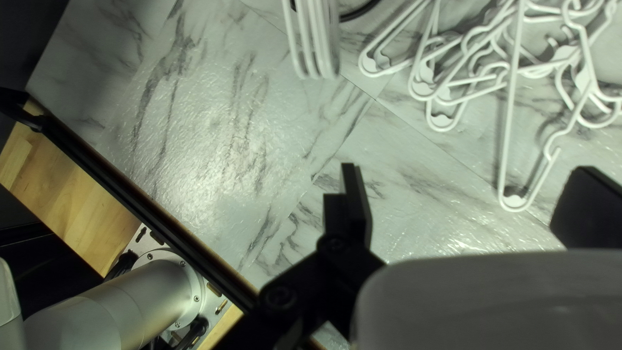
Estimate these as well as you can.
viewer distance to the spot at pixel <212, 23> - 490 millimeters
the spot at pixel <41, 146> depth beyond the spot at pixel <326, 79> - 126 millimeters
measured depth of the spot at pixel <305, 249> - 488 millimeters
